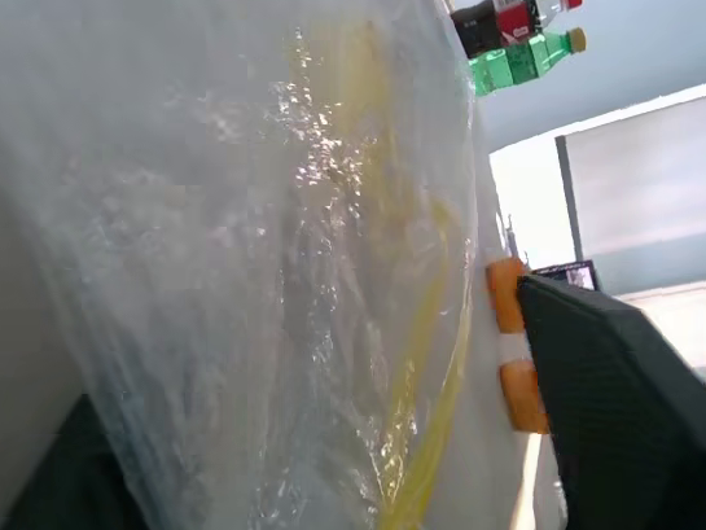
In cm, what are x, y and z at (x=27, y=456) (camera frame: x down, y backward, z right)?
(2.5, -6.5, -4.2)

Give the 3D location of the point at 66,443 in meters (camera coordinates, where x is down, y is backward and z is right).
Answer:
(0.024, -0.067, -0.038)

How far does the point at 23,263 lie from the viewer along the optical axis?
70 millimetres

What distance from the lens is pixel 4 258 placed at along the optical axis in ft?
0.223

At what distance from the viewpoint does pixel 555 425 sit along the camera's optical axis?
8.5 centimetres

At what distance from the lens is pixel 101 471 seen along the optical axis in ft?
0.217

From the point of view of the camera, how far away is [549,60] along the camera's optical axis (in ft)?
2.275

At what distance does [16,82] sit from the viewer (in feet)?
0.248

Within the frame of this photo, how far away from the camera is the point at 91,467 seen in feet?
0.215

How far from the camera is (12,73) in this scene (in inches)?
2.96

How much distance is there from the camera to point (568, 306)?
0.086 metres
